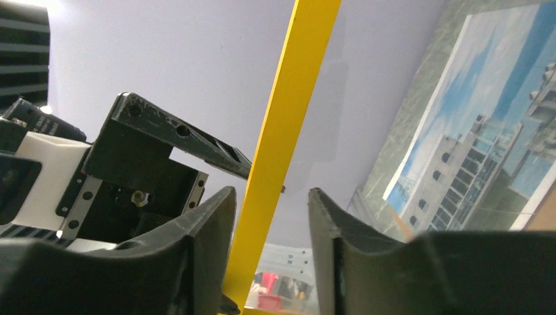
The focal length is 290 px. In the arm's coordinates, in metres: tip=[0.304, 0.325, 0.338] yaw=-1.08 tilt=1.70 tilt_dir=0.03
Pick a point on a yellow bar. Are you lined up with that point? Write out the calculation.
Yellow bar: at (313, 14)
Where the gripper would land if it went straight down: right of the picture
Offset right in the picture: about 0.087 m, after correcting for the viewing angle (in raw pixels, the point is left of the landing spot)
Offset up in the picture: about 0.015 m
Picture right, in the arm's axes = (cos(yaw), sin(yaw)) = (cos(-1.08), sin(-1.08)) = (0.471, -0.882)
Picture up, in the arm's axes = (-sin(yaw), cos(yaw)) = (0.882, 0.471)
Move = offset right * picture right + offset up * picture up = 0.087 * (0.471, -0.882) + 0.015 * (0.882, 0.471) = (0.054, -0.070) m
Target = tip + move = (0.304, 0.325) + (0.054, -0.070) = (0.358, 0.255) m
Length of the move = sqrt(0.054^2 + (-0.070)^2) = 0.088 m
Lined up (within 0.02 m)? 0.088 >= 0.02, so no
